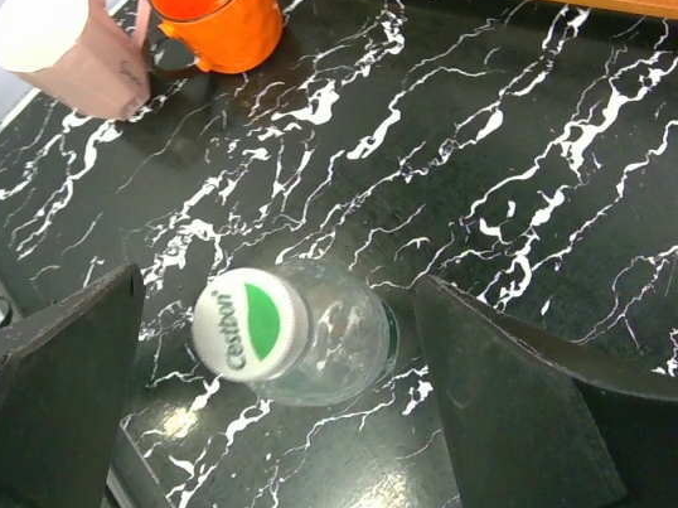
How far should the jaws open to grab the cap at (251, 317)?
A) 3 centimetres
B) 9 centimetres
C) 5 centimetres
Answer: A) 3 centimetres
I want the one farther from the camera, the pink mug at (57, 38) or the cap at (251, 317).
A) the cap
B) the pink mug
Answer: B) the pink mug
Judging from the image, how far is the cap at (251, 317) from the pink mug at (57, 38)?
A) 102 centimetres
B) 31 centimetres
C) 56 centimetres
D) 17 centimetres
Answer: B) 31 centimetres
